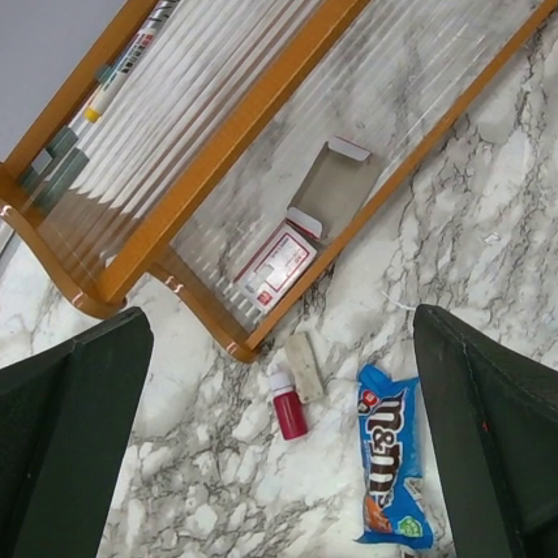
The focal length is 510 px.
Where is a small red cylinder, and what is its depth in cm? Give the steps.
Position in the image: (284, 396)
Edge pixels: (279, 370), (296, 437)
Size in the image = sqrt((296 - 279)**2 + (437 - 370)**2) = 69 px
Real size ~ 5.2 cm
Distance from the camera = focal length * real size / size in the image = 510 * 5.2 / 69 = 38.4 cm
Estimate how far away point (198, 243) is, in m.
0.472
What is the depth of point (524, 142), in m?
0.385
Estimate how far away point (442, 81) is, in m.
0.415
